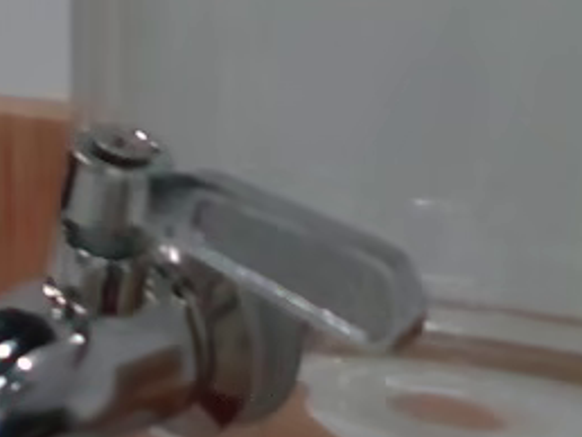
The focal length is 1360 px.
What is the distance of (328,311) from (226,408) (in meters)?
0.054

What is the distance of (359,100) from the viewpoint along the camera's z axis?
213 mm

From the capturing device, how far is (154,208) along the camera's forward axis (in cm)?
17.4

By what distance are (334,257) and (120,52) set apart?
7.6cm

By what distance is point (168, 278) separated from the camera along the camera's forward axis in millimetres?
192

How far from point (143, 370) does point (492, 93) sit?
0.233 ft

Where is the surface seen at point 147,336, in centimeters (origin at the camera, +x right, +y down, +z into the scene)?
(-2.0, 1.7, 19.0)

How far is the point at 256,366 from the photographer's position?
198 mm

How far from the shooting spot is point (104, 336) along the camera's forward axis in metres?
0.186

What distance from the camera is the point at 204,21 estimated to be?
20.2 centimetres

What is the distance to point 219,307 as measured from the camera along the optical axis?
19.4 centimetres

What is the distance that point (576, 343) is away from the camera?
0.271 meters

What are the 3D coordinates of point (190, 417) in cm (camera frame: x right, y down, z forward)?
(-1.5, 3.0, 20.3)

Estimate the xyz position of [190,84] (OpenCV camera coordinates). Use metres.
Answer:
(-0.015, -0.020, 0.205)

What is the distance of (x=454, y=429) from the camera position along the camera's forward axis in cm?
23.9
